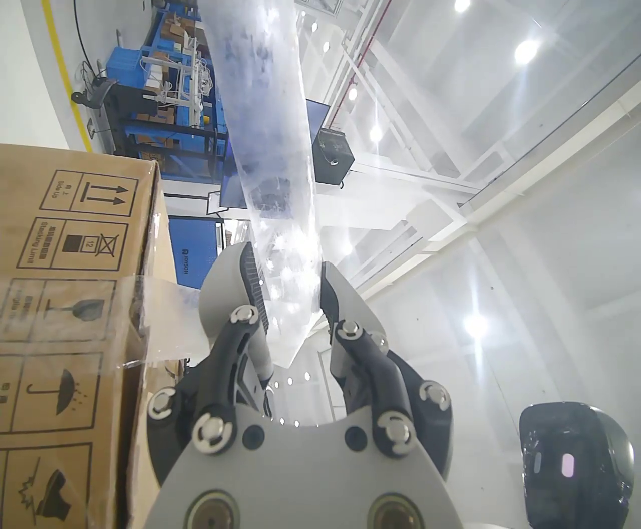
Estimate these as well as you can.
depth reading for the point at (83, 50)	1.47 m
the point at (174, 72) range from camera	2.49 m
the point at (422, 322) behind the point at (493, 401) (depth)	1.23 m
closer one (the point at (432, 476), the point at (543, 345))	the point at (432, 476)
